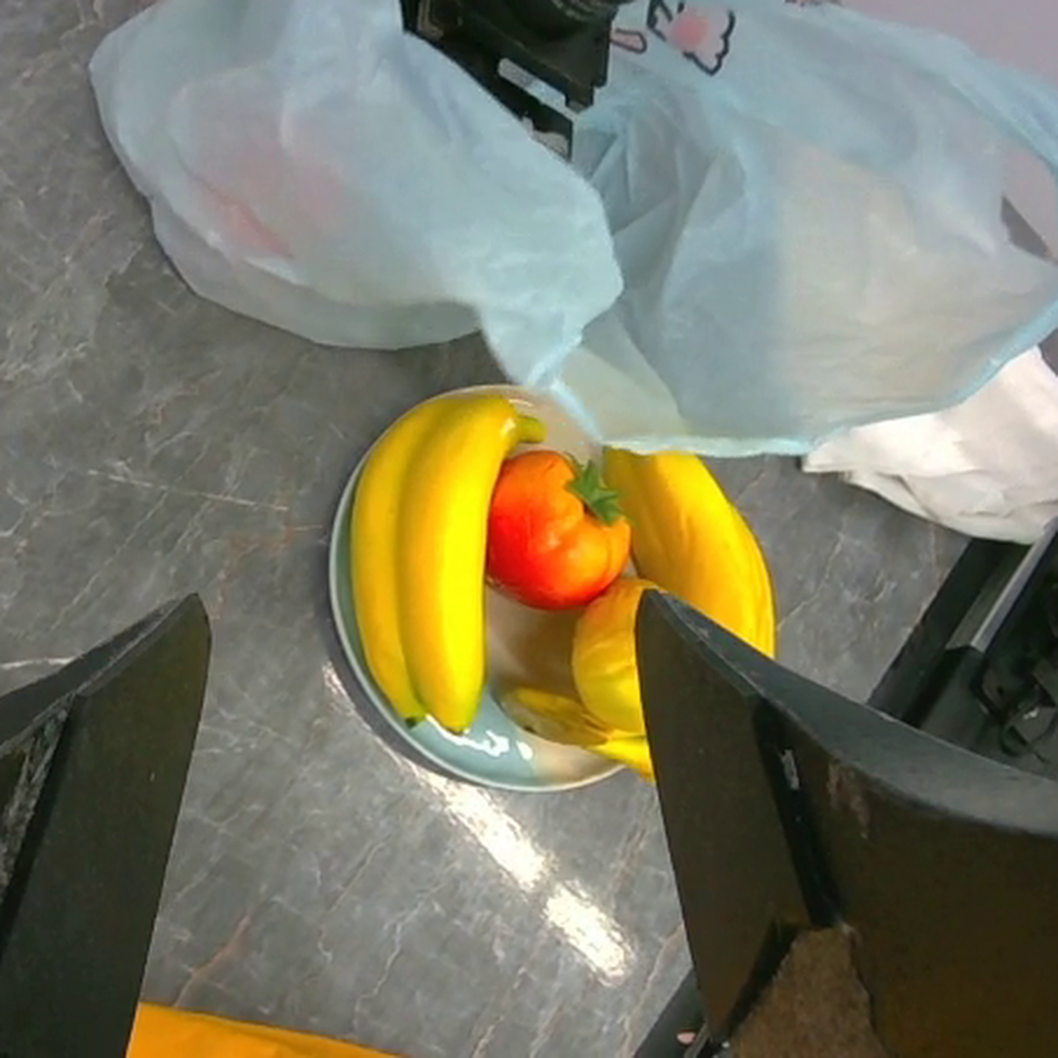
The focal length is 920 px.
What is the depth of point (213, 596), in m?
0.42
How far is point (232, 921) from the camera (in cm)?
38.8
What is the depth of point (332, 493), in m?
0.46
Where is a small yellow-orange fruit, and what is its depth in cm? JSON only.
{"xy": [608, 650], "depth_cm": 37.4}
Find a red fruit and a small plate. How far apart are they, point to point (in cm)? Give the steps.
Red fruit: pixel (554, 529), depth ≈ 40.0 cm
Small plate: pixel (463, 755), depth ≈ 43.1 cm
Gap across the image ≈ 11.4 cm
Depth gap = 43.1 - 40.0 = 3.1 cm
Distance = sqrt(gap across the image^2 + depth gap^2) = sqrt(11.4^2 + 3.1^2) = 11.8 cm
